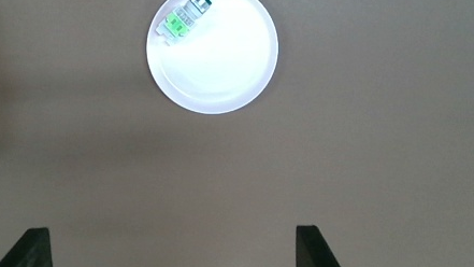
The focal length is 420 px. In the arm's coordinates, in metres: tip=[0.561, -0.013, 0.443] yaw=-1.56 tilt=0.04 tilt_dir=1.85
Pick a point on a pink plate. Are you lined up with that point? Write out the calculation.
Pink plate: pixel (226, 75)
Spot straight below the gripper: (202, 84)
Error right in the image ~ 0.034 m
Error up in the image ~ 0.013 m
Image right, in the arm's axes = (cos(yaw), sin(yaw)) = (cos(-1.56), sin(-1.56)) = (0.011, -1.000)
Image up, in the arm's axes = (-sin(yaw), cos(yaw)) = (1.000, 0.011)
Move = error right * image right + error up * image up = 0.034 * (0.011, -1.000) + 0.013 * (1.000, 0.011) = (0.013, -0.034) m
Target = tip + move = (0.561, -0.013) + (0.013, -0.034) = (0.574, -0.047) m
Length of the move = sqrt(0.013**2 + (-0.034)**2) = 0.036 m
Lined up (within 0.02 m)? 0.036 >= 0.02, so no
